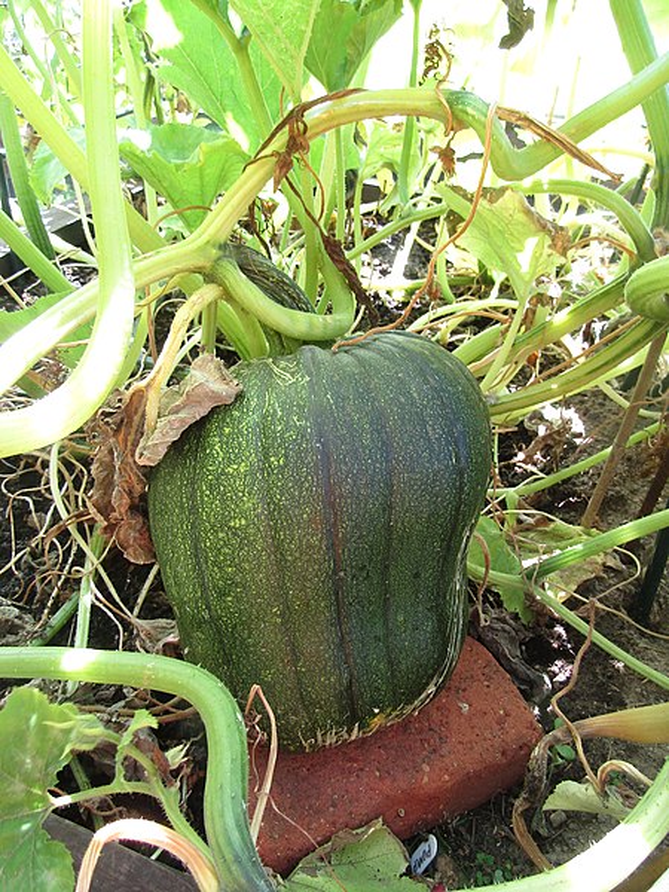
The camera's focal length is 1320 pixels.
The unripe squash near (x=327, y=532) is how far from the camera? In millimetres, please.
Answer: 771 mm
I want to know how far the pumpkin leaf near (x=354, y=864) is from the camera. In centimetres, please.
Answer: 80.3 cm
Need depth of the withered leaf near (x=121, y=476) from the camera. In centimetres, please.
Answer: 81.8 cm
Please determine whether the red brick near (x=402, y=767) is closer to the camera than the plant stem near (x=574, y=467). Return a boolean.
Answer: true
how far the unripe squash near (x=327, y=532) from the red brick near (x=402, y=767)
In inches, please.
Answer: 7.3 in
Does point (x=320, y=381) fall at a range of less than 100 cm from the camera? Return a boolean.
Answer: true
